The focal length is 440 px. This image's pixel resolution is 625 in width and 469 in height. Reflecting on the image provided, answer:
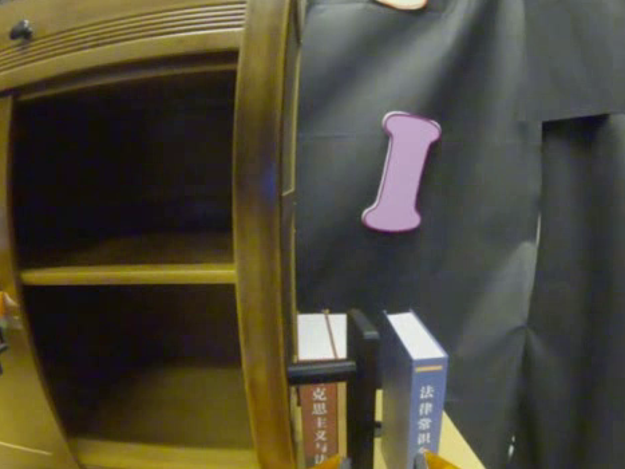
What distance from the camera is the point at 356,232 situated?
3.801 feet

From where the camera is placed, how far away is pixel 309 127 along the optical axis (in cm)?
111.3

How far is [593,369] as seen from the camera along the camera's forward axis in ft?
2.610

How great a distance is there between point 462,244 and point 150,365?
86.4cm

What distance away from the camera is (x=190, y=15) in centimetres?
35.3

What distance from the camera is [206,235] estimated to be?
0.607 m

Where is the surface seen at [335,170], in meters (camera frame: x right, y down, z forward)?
(0.056, -0.188, 1.131)

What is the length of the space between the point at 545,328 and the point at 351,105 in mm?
857

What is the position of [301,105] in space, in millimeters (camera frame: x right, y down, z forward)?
(-36, -384, 1105)

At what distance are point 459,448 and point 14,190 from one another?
784mm

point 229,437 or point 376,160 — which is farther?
point 376,160

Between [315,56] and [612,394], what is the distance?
117.1 centimetres

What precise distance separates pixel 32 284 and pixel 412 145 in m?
0.949

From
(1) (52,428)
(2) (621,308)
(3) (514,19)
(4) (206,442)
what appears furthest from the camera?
(3) (514,19)

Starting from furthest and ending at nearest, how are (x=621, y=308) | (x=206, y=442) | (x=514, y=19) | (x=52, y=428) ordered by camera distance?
1. (x=514, y=19)
2. (x=621, y=308)
3. (x=206, y=442)
4. (x=52, y=428)

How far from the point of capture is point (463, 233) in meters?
1.157

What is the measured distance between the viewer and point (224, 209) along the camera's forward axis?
677 millimetres

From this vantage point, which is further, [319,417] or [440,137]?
[440,137]

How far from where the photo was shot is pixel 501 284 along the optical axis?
1171 mm

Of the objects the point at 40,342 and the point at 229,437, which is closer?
the point at 40,342

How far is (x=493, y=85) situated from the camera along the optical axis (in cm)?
109.8

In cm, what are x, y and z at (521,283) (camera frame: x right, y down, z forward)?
(60.4, 15.1, 116.5)

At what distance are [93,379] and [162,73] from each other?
0.602 metres
